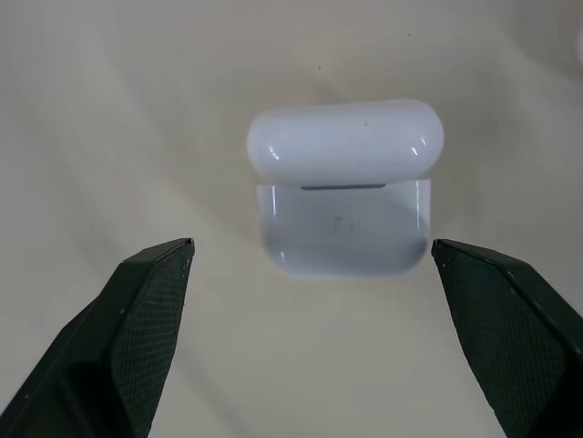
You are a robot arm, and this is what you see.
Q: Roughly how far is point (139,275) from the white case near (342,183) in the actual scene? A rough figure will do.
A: Approximately 5 cm.
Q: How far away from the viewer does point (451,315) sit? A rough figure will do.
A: Approximately 9 cm.
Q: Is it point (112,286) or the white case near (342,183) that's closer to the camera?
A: Point (112,286).
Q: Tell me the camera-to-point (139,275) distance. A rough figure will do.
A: Approximately 7 cm.
